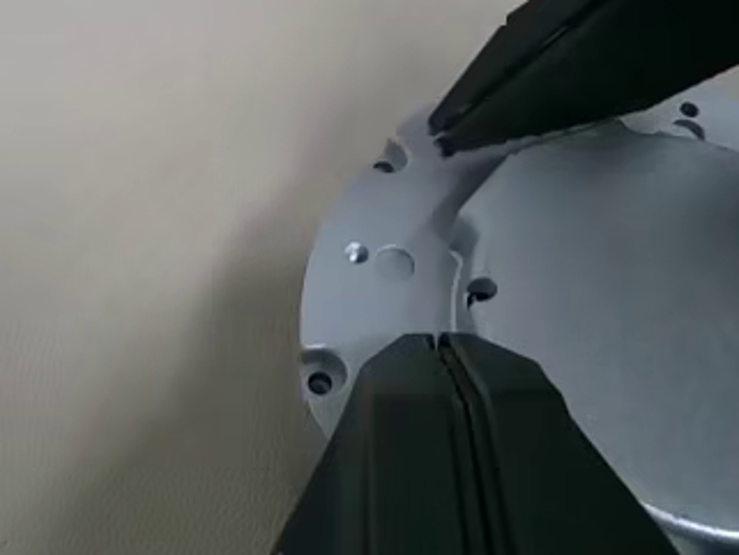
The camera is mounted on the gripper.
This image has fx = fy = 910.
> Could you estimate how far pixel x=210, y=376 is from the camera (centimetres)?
13.1 centimetres
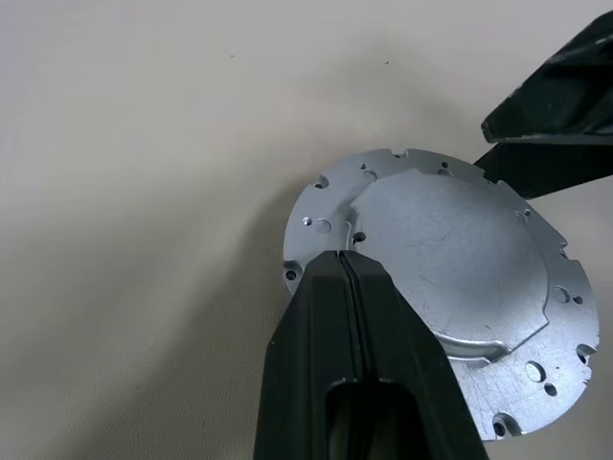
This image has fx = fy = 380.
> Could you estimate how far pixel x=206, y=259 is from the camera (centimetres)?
12.9 centimetres
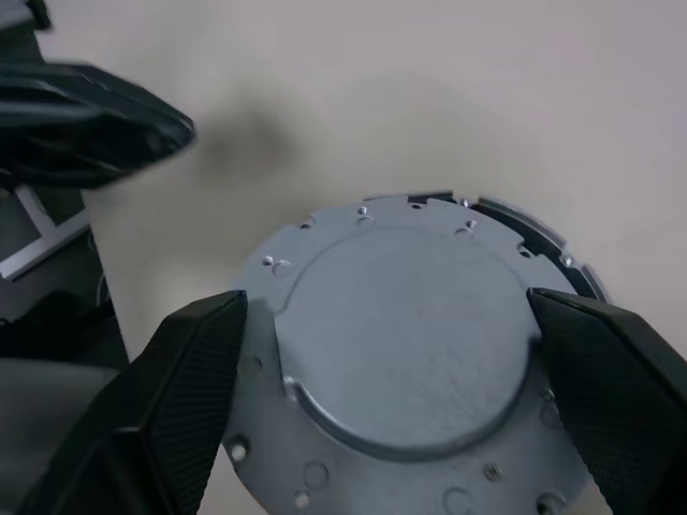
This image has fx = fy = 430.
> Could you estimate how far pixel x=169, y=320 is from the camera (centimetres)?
7.7 centimetres
